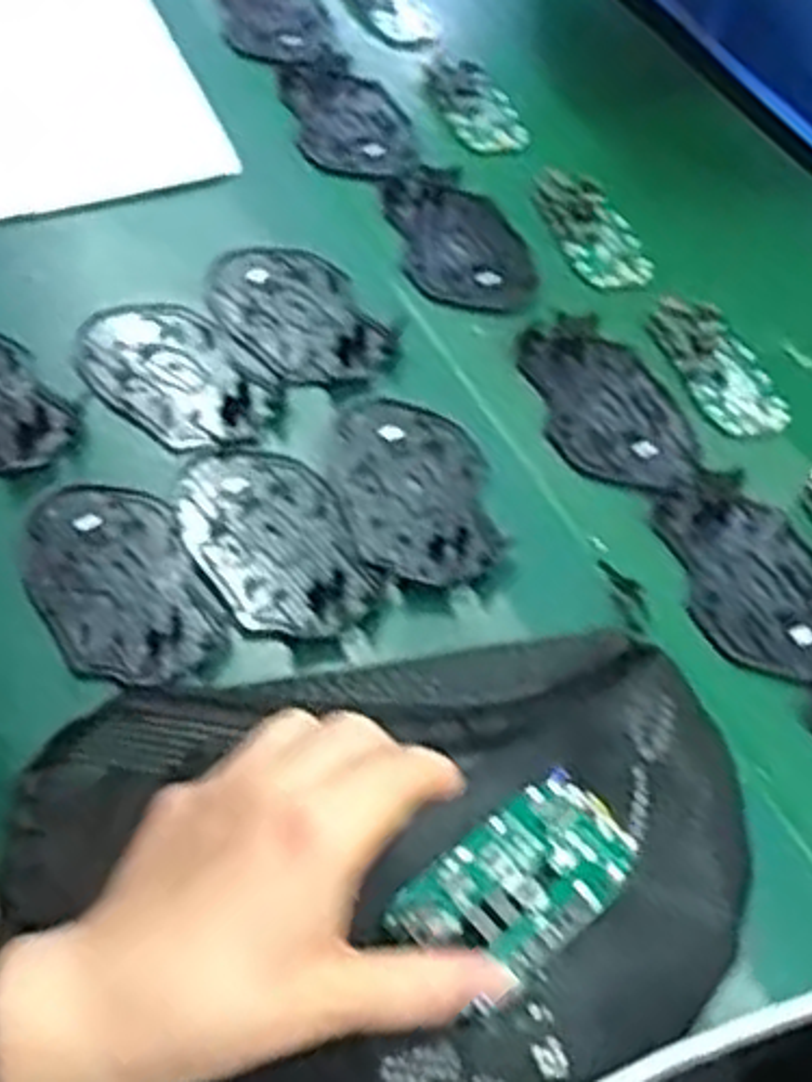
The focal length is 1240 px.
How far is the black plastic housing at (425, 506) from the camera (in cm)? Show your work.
Edges: (410, 404), (410, 585)
Physical size ≈ 8.7 cm
Size in the image = 585 − 404 = 181 px
Depth = focal length × physical size / size in the image = 1240 × 8.7 / 181 = 59.6 cm
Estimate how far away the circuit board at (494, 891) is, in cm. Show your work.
Edges: (392, 941), (567, 774)
Physical size ≈ 8.2 cm
Size in the image = √((567 − 392)² + (941 − 774)²) = 242 px
Depth = focal length × physical size / size in the image = 1240 × 8.2 / 242 = 42.0 cm
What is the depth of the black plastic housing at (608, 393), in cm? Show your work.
Edges: (529, 326), (673, 492)
Physical size ≈ 11.3 cm
Size in the image = √((673 − 529)² + (492 − 326)²) = 220 px
Depth = focal length × physical size / size in the image = 1240 × 11.3 / 220 = 63.7 cm
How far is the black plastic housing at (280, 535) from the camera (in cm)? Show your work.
Edges: (213, 453), (331, 640)
Physical size ≈ 10.1 cm
Size in the image = √((331 − 213)² + (640 − 453)²) = 221 px
Depth = focal length × physical size / size in the image = 1240 × 10.1 / 221 = 56.7 cm
